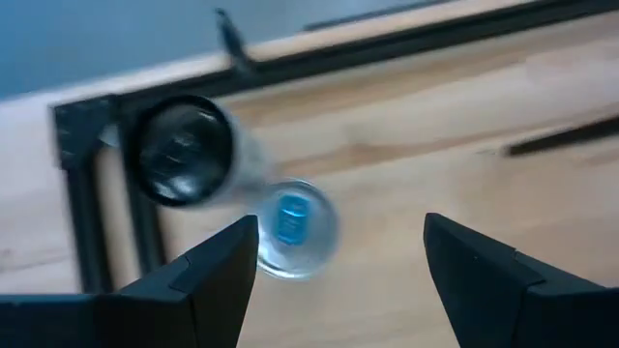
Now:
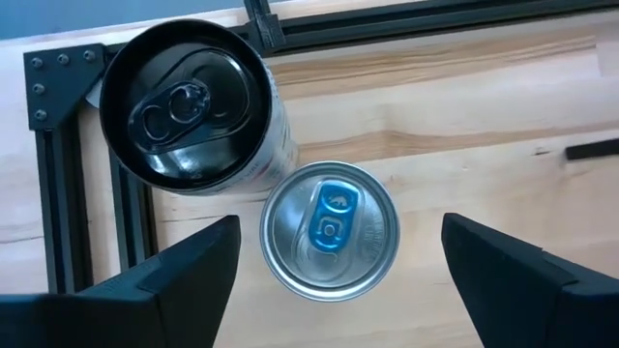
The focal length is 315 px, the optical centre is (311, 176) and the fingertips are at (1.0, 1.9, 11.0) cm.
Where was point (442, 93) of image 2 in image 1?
[399, 109]
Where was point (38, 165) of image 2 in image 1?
[66, 197]
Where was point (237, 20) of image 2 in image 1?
[223, 66]
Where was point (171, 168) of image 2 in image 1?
[173, 192]
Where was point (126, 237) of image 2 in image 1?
[140, 251]
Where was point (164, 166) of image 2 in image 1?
[168, 191]
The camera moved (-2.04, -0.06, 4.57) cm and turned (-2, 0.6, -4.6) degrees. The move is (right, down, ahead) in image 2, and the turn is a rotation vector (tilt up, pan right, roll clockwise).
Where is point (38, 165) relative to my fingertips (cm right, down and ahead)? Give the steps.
Match in image 1: (66, 197)
Lens distortion: small
Corrected for the turn = (66, 197) rotated by (2, -0.6, 4.6) degrees = (60, 166)
Parallax in x = 60 - 38 = 22 px
Pixels from centre = 60 - 311 = -251 px
Depth = (focal length * move right - pixels from centre * move ahead) / parallax = (315 * (-2.04) - (-251) * 4.57) / 22 = (-642.6 - (-1147.07)) / 22 = 504.47 / 22 = 22.9 cm
Right of the camera ~ -20.2 cm
Down from the camera ~ -0.8 cm
From the fingertips = (right, down, depth) - fingertips = (-20.2, -0.8, 22.9) - (1.0, 1.9, 11.0) = (-21.2, -2.7, 11.9) cm
Would the fingertips close on that exact spot? no
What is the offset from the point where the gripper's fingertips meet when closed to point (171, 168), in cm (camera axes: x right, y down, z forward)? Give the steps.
Match in image 1: (173, 192)
Lens distortion: small
Corrected for the turn = (173, 192) rotated by (2, -0.6, 4.6) degrees = (169, 170)
Parallax in x = 169 - 171 = -2 px, too small to triangulate
Depth ~ 9.9 cm
Right of the camera = (x - centre x) * depth / focal length = (171 - 311) * 9.9 / 315 = -4.4 cm
Down from the camera = (y - centre y) * depth / focal length = (168 - 176) * 9.9 / 315 = -0.3 cm
From the fingertips = (right, down, depth) - fingertips = (-4.4, -0.3, 9.9) - (1.0, 1.9, 11.0) = (-5.4, -2.2, -1.1) cm
Would the fingertips close on that exact spot? no
